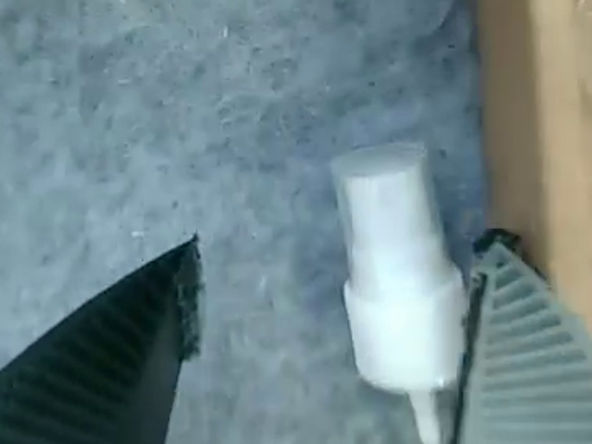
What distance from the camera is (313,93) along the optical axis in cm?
14.0

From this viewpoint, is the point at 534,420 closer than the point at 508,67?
Yes

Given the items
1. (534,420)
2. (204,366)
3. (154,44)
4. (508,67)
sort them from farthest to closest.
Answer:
(204,366) → (154,44) → (508,67) → (534,420)

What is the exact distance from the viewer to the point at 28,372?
98 mm

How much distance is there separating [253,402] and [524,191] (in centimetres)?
7.8

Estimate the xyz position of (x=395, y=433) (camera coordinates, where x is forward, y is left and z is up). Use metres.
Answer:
(0.165, -0.021, -0.044)

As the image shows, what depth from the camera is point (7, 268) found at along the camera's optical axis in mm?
154

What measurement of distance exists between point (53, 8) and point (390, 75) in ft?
0.21

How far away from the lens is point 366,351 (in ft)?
0.46

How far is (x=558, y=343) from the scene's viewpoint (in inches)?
4.15

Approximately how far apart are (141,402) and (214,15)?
7.1 centimetres

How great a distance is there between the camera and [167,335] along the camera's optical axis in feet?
0.39

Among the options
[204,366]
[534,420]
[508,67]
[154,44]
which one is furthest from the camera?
[204,366]

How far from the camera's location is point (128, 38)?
0.449 feet

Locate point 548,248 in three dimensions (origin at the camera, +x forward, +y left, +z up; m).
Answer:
(0.109, -0.035, -0.004)

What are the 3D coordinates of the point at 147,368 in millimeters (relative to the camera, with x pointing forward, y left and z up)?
(108, 22, -21)

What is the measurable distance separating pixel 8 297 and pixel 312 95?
0.08 metres

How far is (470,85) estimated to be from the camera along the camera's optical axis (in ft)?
0.46

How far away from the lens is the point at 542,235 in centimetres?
11.0

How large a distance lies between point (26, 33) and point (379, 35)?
0.222 ft

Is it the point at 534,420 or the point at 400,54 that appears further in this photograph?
the point at 400,54

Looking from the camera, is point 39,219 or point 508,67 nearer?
point 508,67
